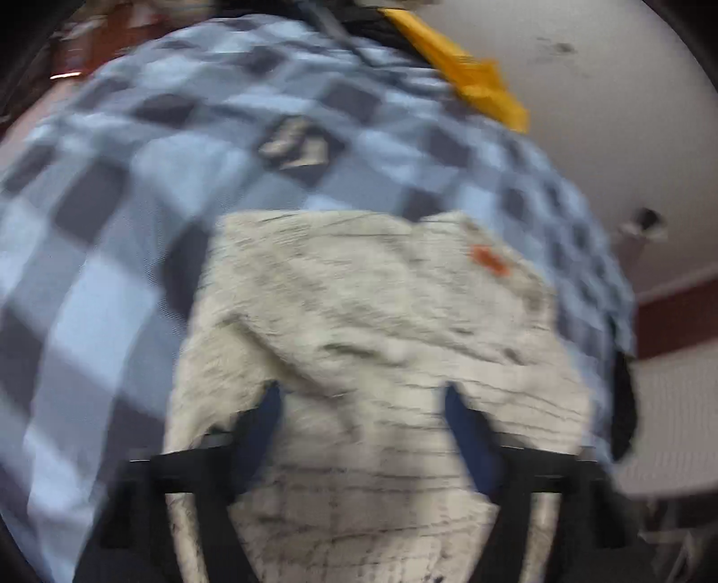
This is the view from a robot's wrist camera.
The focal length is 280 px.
Measured from the camera, is the spot at pixel <597, 344> farther than the spot at pixel <465, 524>? Return a boolean.
=> True
depth of the jacket at <372, 314>
Use centimeters. Round it.
=> 20
By how much does the camera's distance to the spot at pixel <368, 124> exceed its distance to the spot at pixel <235, 272>? Use centimeters. Round it.
=> 10
The spot at pixel <491, 265> is how far from the camera? Use centimeters. Round it.
=> 27
Work out which of the spot at pixel <303, 398> and the spot at pixel <424, 316> is closer to the camera.
=> spot at pixel <303, 398>
